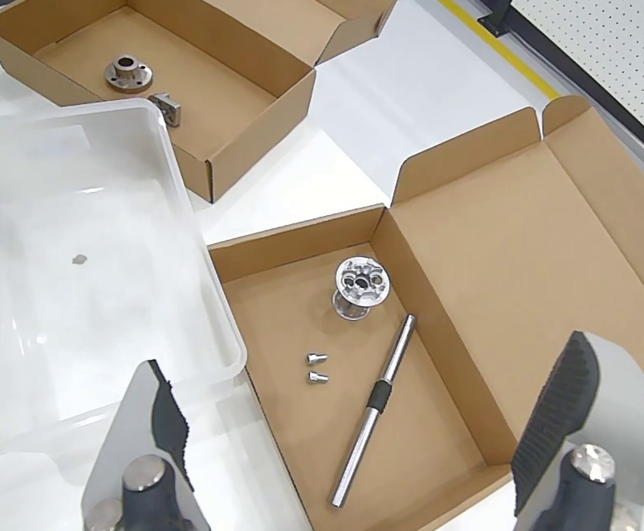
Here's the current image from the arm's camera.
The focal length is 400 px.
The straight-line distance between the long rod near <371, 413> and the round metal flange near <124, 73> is 0.518 metres.
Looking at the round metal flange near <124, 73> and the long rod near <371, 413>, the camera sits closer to the long rod.
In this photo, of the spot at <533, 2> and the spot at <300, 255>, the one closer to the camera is the spot at <300, 255>.
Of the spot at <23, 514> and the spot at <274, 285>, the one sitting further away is the spot at <274, 285>.
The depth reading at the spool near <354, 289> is 0.412 metres.
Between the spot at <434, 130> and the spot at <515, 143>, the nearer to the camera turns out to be the spot at <515, 143>.
